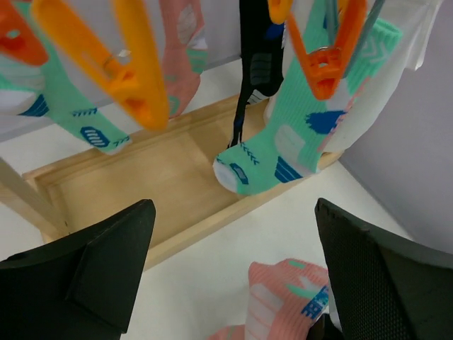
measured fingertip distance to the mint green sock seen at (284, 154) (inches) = 9.0
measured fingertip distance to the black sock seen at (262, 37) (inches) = 9.0
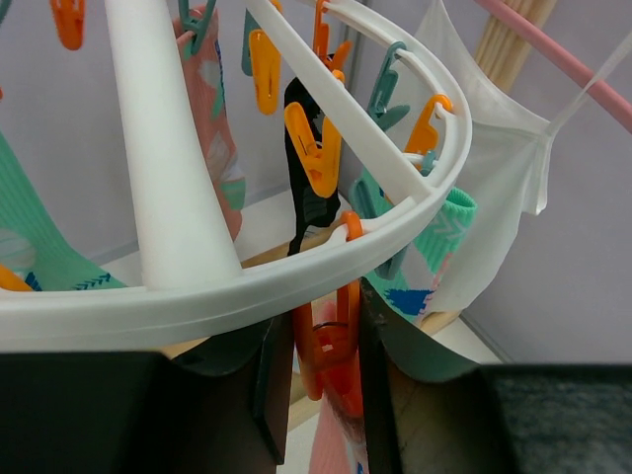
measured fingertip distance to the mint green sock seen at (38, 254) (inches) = 12.6
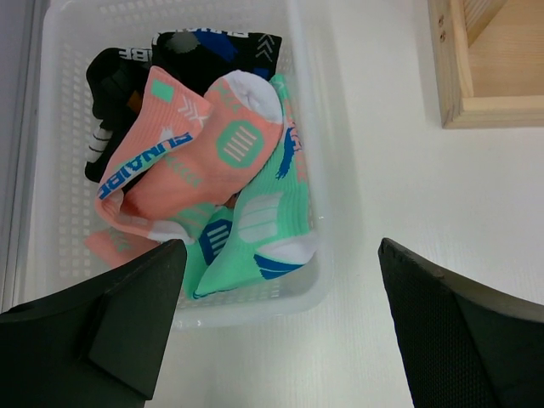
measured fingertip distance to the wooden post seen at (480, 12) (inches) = 14.4
